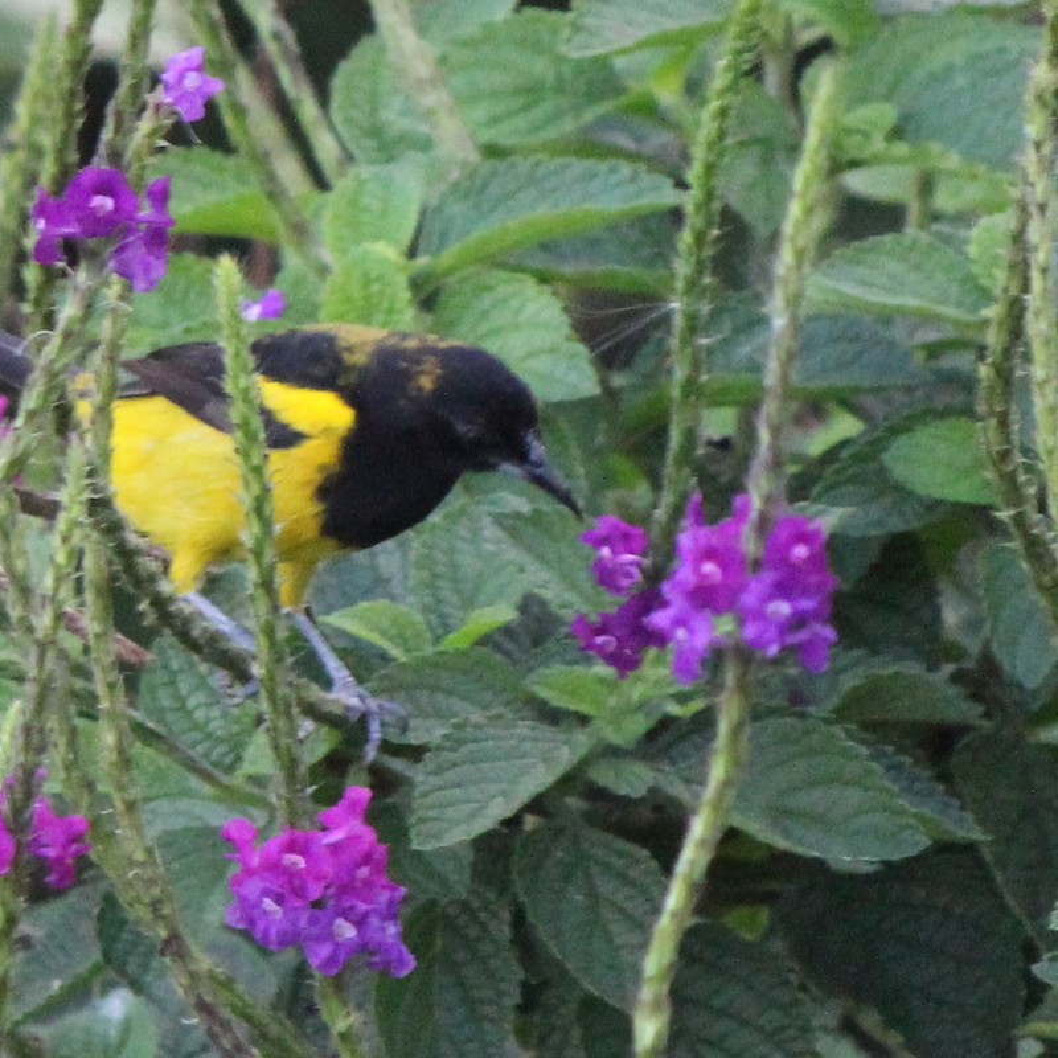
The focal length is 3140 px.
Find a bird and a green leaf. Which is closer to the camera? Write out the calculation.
Bird: at (320, 450), depth ≈ 89.0 cm
Green leaf: at (533, 205), depth ≈ 74.5 cm
Compare the depths: 74.5 < 89.0
Answer: green leaf
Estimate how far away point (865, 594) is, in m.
0.744
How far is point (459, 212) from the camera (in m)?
0.779
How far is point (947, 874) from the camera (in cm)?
70.6
